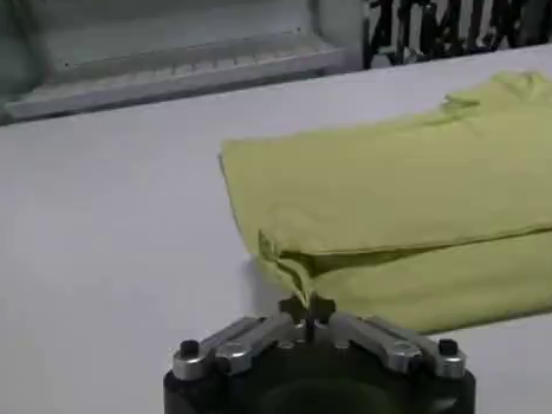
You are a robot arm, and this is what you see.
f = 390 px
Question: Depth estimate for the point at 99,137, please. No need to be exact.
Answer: approximately 52 cm

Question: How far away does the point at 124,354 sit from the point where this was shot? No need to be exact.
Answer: approximately 22 cm

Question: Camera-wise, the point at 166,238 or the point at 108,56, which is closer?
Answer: the point at 166,238

